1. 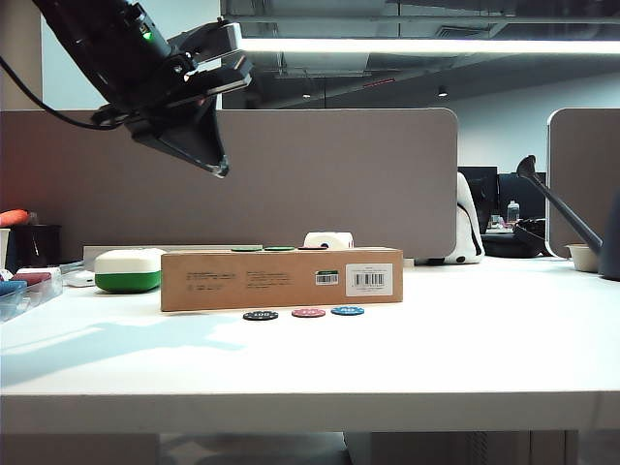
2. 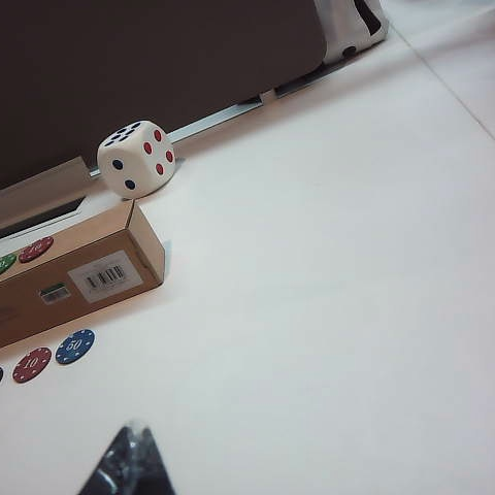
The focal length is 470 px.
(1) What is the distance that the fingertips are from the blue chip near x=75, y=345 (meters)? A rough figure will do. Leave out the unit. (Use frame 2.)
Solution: 0.33
